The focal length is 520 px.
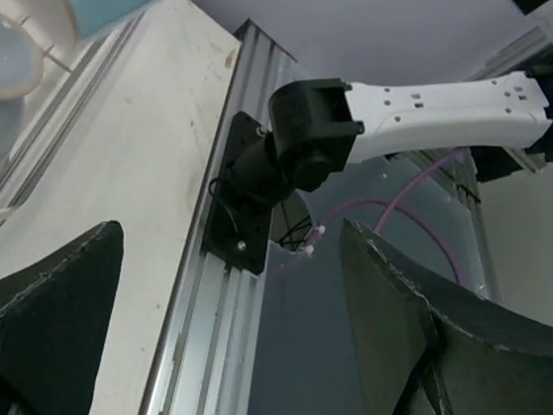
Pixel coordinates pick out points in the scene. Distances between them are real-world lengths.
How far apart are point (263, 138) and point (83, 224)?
18.9cm

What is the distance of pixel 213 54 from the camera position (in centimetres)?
65.0

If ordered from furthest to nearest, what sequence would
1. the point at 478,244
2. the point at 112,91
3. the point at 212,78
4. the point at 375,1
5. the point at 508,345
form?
the point at 478,244, the point at 375,1, the point at 212,78, the point at 112,91, the point at 508,345

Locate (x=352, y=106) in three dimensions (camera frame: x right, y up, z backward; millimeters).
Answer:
(68, 91, -460)

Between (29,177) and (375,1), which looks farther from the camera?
(375,1)

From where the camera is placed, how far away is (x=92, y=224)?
417mm

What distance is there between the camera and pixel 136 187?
466mm

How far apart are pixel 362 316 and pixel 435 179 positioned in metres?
0.888

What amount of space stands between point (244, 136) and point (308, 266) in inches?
6.59

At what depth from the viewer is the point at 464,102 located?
18.39 inches

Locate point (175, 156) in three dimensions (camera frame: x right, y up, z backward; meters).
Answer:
(-0.103, 0.053, -0.520)

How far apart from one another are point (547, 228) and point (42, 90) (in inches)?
97.53

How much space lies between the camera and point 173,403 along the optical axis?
0.400m

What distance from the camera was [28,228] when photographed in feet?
1.234

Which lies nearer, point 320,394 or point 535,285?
point 320,394

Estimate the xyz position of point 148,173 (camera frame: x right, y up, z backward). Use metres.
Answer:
(-0.122, 0.033, -0.484)

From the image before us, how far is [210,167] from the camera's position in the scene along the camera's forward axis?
0.546 meters

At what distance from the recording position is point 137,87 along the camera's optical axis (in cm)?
52.4

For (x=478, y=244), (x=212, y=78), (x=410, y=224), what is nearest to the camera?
(x=212, y=78)

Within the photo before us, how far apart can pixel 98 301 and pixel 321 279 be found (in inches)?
18.81

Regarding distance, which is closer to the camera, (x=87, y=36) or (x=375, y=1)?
(x=87, y=36)

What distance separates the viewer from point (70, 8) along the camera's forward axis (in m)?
0.146

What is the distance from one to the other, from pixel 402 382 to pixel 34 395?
6.9 centimetres
